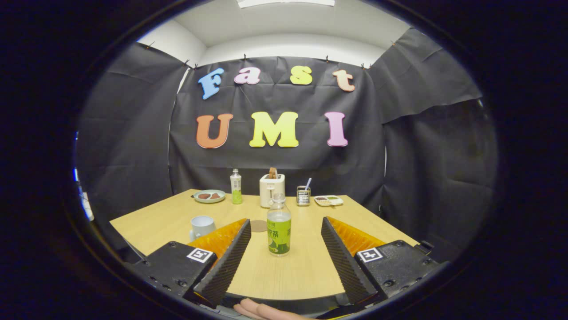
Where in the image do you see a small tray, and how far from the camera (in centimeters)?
(329, 200), 75.3 centimeters

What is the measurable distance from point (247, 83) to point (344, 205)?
1.243 m

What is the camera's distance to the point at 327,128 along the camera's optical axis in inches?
38.88

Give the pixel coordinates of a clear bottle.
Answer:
(279, 225)

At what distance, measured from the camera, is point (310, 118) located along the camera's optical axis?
39.42 inches

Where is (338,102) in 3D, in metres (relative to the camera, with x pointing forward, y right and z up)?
(0.993, 0.405, 0.557)

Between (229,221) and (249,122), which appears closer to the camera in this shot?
(229,221)

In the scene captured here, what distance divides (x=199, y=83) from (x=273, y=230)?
1.500 metres

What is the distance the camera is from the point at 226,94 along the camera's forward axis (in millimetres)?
980

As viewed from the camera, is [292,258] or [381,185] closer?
[292,258]

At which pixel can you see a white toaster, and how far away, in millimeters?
(272, 189), 702 millimeters

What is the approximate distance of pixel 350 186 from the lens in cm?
98.2

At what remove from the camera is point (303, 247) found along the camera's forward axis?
340 millimetres

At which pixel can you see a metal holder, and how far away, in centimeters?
(303, 195), 75.8 centimeters

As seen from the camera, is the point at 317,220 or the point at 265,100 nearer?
the point at 317,220

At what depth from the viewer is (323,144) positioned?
0.986 meters

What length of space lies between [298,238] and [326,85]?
121.6 cm

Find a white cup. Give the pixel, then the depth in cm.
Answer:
(202, 226), 30.3 cm

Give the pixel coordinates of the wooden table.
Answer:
(306, 271)

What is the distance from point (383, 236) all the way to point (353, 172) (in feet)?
2.344

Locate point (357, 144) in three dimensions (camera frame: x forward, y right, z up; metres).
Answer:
(0.980, 0.522, 0.161)

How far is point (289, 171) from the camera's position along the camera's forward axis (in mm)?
984

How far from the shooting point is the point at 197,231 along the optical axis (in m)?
0.294
